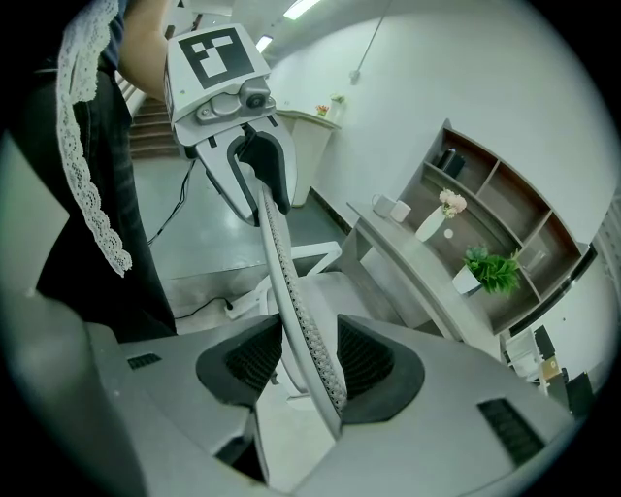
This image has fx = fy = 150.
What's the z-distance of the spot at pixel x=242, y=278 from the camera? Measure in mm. 756 millimeters, roughly.
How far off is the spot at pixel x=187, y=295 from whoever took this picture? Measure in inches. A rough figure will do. About 24 inches from the camera.
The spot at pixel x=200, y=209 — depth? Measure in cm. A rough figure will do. The spot at pixel x=200, y=209 sits about 89 centimeters away.
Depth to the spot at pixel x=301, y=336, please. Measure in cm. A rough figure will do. The depth is 9 centimeters.
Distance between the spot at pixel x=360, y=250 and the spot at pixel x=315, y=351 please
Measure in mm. Roughly 918 millimeters.
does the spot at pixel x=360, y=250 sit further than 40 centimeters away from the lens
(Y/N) Y
